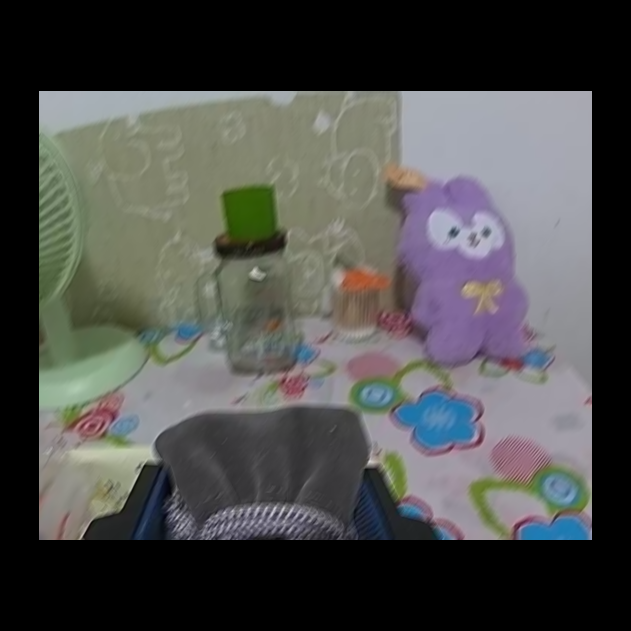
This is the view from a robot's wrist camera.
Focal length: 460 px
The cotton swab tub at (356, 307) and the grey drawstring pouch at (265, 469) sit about 42.6 cm from each other.
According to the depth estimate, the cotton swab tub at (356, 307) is 52.1 cm from the camera.
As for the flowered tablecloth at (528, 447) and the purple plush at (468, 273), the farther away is the purple plush.
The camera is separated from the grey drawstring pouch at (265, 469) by 10.1 cm.
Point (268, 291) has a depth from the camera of 44.2 cm.
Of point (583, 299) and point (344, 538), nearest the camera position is point (344, 538).
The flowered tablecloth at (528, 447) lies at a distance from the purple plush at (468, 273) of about 19.2 cm.
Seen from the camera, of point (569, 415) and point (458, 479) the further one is point (569, 415).
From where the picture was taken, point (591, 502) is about 28.4 cm away.
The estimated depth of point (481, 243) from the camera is 47.6 cm.
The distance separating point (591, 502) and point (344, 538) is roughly 29.6 cm.
